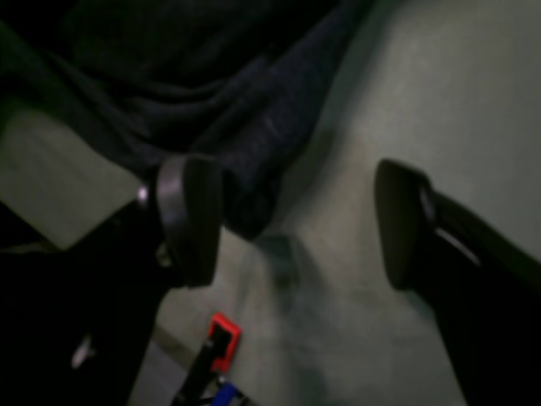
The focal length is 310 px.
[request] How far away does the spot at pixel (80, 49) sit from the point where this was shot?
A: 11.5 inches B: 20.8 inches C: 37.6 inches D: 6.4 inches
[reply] D: 6.4 inches
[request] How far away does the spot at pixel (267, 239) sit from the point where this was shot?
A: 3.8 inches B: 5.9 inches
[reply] B: 5.9 inches
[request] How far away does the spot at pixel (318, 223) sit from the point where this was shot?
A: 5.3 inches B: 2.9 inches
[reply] A: 5.3 inches
